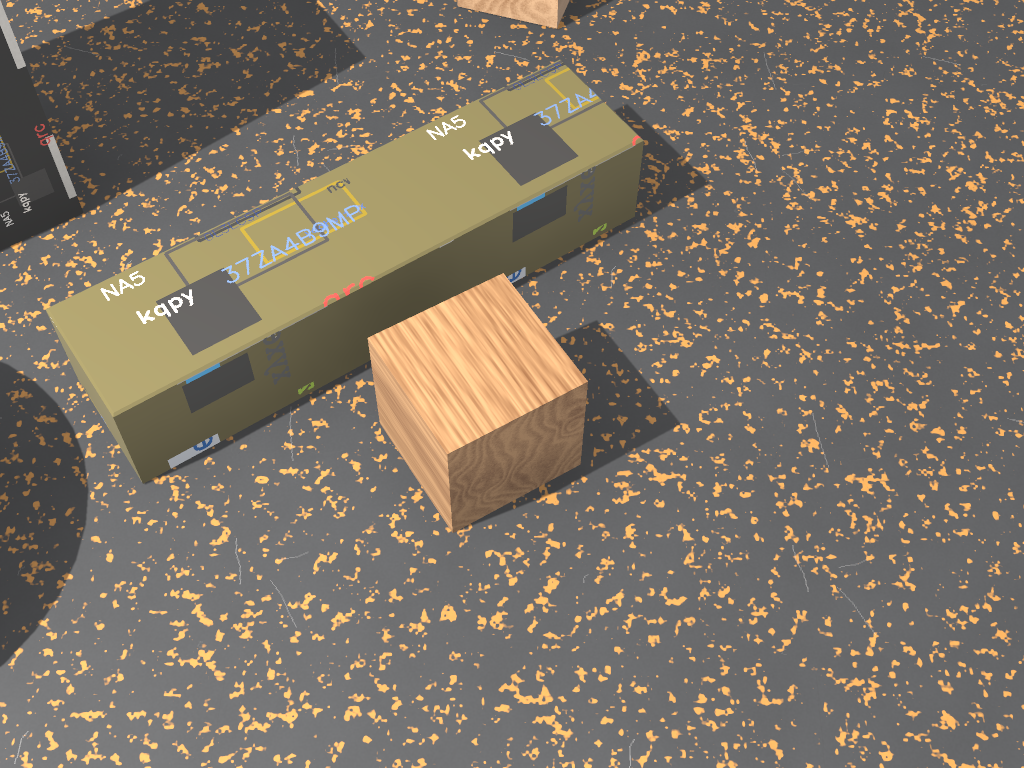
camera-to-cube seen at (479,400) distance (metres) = 0.370
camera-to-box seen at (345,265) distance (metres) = 0.405
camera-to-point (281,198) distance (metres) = 0.420
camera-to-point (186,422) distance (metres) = 0.397
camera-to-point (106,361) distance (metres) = 0.385
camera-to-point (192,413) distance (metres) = 0.396
